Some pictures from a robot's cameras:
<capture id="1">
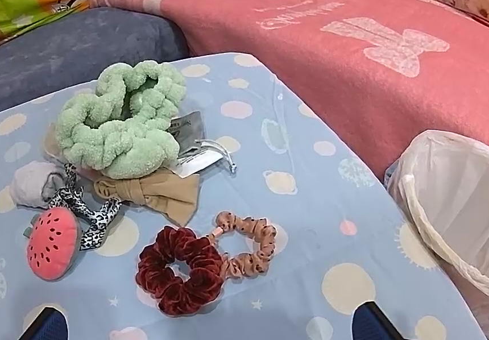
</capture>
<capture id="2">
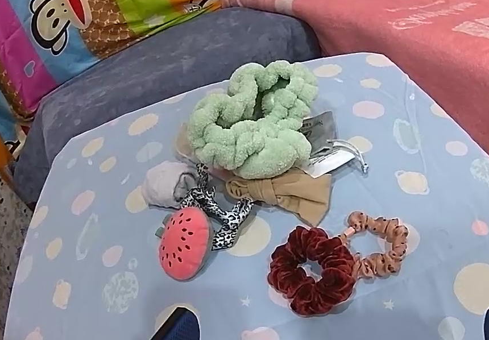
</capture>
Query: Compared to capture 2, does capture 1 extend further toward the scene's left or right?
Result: right
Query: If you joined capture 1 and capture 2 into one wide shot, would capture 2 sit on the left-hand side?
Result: yes
